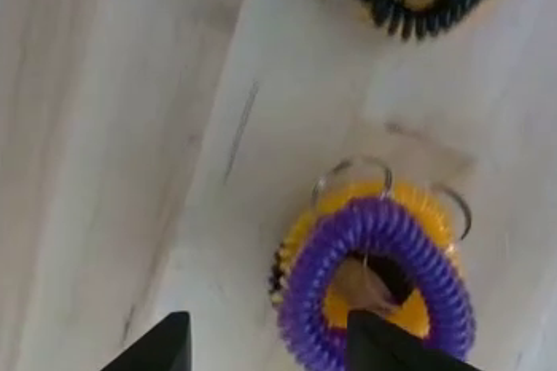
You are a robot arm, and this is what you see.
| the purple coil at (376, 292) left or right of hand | Right. |
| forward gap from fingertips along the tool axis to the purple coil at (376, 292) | 36 mm. |
